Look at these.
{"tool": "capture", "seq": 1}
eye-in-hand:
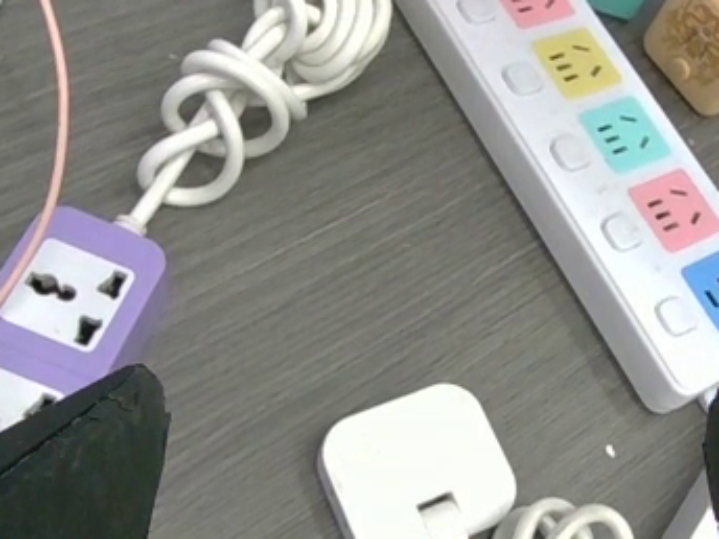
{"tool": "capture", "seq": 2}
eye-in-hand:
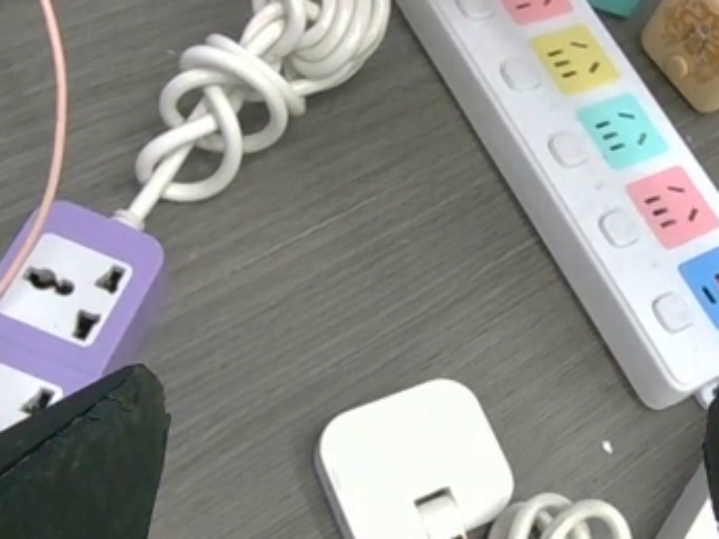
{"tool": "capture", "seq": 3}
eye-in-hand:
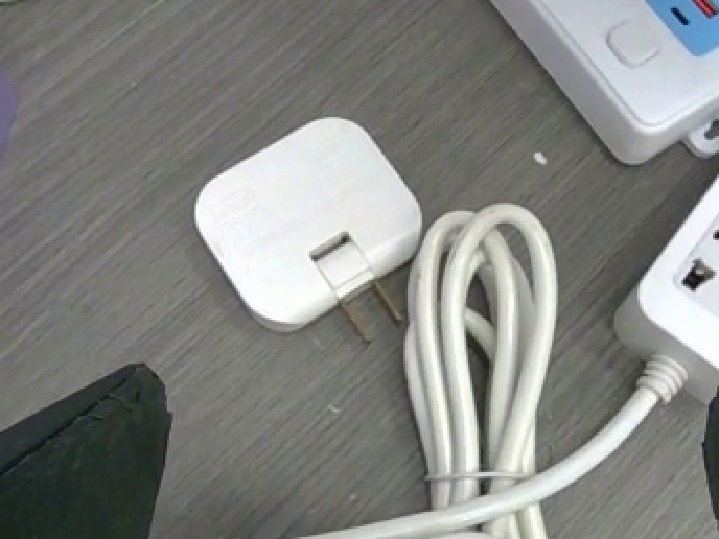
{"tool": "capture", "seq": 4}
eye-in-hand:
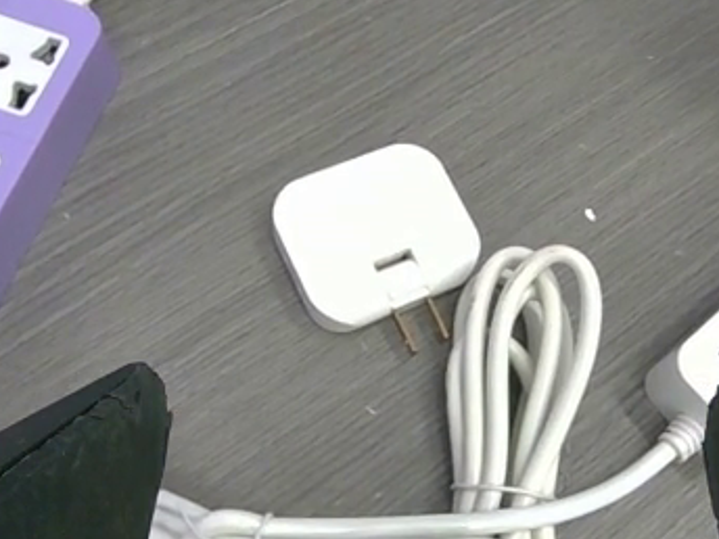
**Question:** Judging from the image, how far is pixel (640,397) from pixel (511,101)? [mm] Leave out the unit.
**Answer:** 129

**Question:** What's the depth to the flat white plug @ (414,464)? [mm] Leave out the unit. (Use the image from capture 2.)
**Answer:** 328

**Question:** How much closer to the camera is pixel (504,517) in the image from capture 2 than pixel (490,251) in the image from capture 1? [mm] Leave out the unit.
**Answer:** 61

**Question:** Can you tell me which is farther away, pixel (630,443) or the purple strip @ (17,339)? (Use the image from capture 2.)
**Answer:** pixel (630,443)

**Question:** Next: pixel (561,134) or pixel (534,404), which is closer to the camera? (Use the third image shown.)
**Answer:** pixel (534,404)

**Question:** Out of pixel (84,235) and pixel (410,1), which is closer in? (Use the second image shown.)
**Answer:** pixel (84,235)

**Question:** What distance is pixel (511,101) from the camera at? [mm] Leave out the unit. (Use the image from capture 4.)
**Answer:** 361

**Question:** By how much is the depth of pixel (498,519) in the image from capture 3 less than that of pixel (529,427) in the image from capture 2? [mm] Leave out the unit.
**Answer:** 103

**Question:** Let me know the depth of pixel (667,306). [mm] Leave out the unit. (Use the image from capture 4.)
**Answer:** 331

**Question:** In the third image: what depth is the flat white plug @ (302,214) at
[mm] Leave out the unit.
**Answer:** 298

